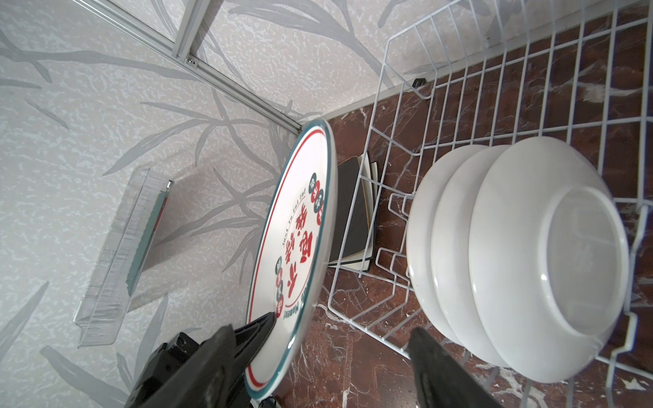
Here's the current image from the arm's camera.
Prompt: Where should a robot be, right or left of the round white plate located at 549,245, to pull it away from the side edge of the picture it's nearest?
Response: left

Prompt: To hide the round white plate located at 549,245, which half of the photo should you cover, the right or left?
Response: right

